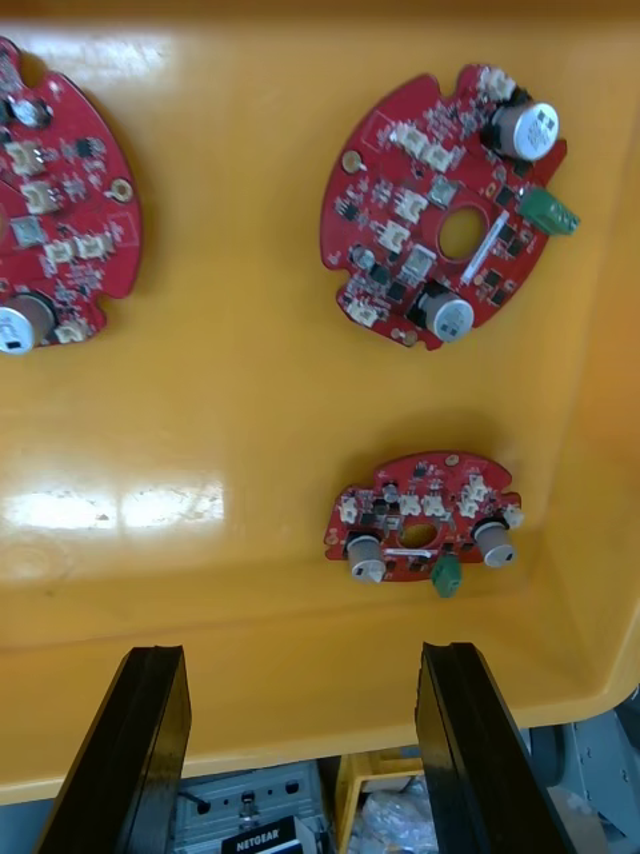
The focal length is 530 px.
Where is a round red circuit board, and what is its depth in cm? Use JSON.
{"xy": [450, 497], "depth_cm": 24.0}
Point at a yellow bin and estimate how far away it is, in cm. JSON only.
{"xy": [200, 463], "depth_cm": 22.7}
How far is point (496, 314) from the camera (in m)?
0.213
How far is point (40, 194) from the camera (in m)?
0.155
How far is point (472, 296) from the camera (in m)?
0.203
